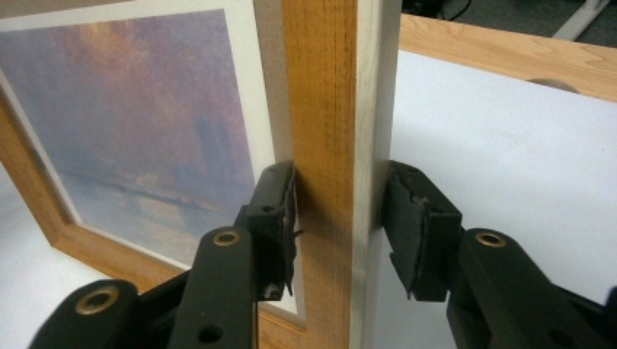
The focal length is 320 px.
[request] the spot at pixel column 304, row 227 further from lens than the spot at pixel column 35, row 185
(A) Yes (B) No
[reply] B
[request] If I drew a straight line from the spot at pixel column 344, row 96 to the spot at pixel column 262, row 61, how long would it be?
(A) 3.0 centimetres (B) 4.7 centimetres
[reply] A
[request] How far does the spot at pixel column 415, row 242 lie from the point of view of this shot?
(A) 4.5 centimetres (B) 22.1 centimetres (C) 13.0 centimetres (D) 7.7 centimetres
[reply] D
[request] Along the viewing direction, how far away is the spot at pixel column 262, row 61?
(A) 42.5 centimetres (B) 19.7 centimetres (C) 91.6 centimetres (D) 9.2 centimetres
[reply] D
